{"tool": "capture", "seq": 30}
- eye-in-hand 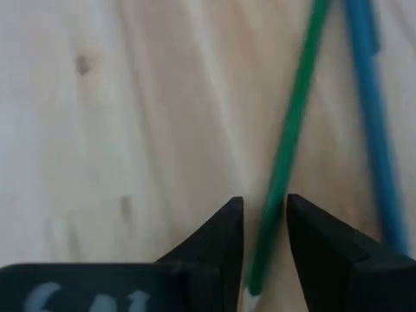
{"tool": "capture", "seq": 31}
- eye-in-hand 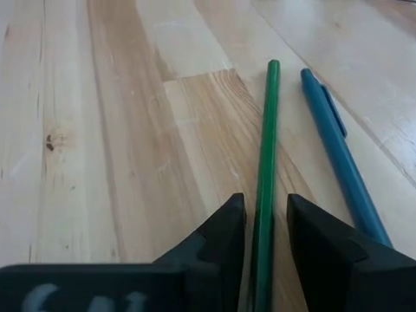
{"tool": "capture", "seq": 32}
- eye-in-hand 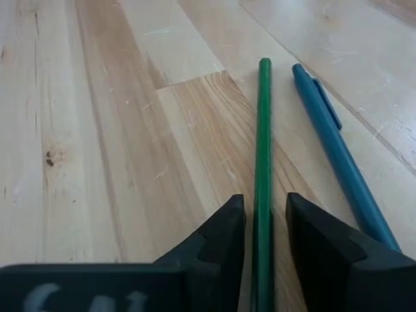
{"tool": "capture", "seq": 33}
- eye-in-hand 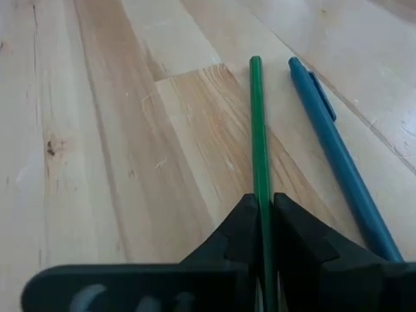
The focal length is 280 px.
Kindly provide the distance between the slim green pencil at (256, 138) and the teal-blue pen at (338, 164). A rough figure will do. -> It comes to 32 millimeters.
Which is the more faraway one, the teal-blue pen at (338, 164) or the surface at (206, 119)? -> The surface at (206, 119) is the more distant one.
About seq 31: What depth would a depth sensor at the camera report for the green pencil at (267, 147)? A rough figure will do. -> The camera is 99 millimeters from the green pencil at (267, 147).
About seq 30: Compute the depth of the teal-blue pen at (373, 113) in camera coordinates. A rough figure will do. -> Somewhere near 106 millimeters.
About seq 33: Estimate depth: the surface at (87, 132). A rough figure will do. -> Roughly 124 millimeters from the viewpoint.
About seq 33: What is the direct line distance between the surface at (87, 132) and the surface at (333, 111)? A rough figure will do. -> 104 millimeters or so.
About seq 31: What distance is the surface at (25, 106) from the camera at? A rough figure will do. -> 122 millimeters or so.
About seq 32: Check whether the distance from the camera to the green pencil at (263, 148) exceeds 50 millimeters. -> Yes.
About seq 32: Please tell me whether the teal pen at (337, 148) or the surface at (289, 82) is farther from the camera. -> I'd go with the surface at (289, 82).
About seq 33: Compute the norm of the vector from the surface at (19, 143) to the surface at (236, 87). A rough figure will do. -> 96 millimeters or so.
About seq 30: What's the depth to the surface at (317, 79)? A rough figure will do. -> 115 millimeters, roughly.
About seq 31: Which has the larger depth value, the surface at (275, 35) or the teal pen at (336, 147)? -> The surface at (275, 35) is further.
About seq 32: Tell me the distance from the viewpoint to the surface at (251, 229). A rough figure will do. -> Close to 90 millimeters.
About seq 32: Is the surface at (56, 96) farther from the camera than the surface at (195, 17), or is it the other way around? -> The farther one is the surface at (195, 17).
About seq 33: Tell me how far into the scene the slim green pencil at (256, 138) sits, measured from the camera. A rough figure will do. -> Around 108 millimeters.
